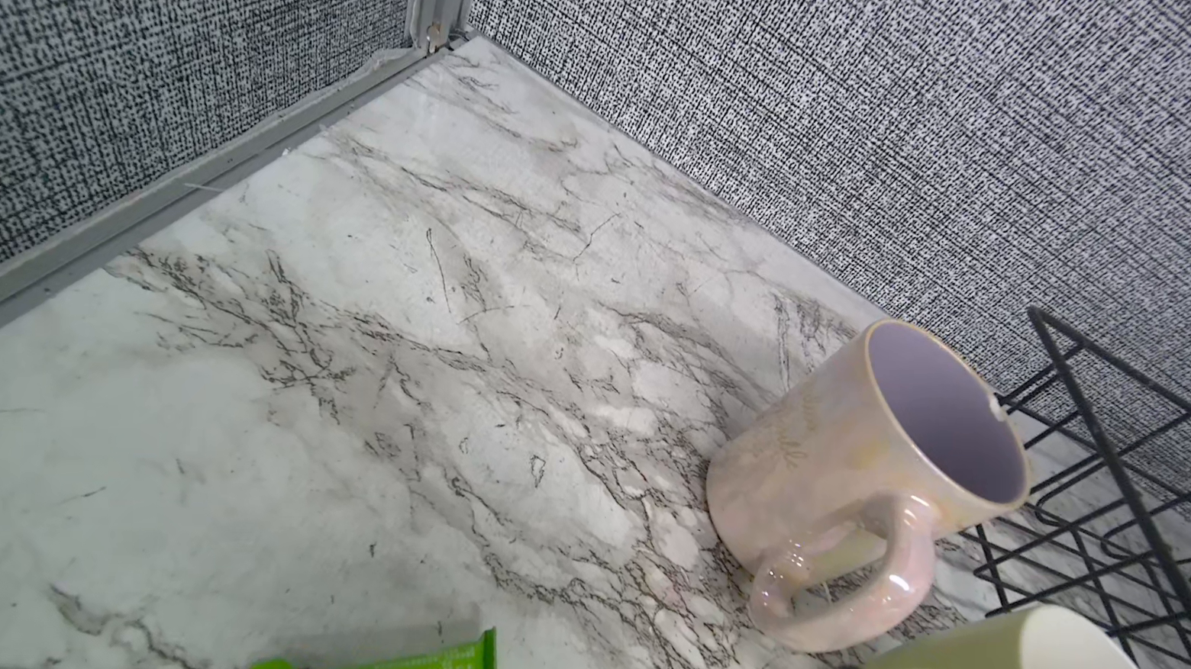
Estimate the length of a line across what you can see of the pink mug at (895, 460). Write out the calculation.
Physical span ≈ 13.7 cm
Edges: (753, 586), (985, 383)
Span in pixels = √((985 - 753)² + (586 - 383)²) = 308 px
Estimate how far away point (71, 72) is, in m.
0.245
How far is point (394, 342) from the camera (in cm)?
26.1
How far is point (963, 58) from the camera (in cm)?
41.0
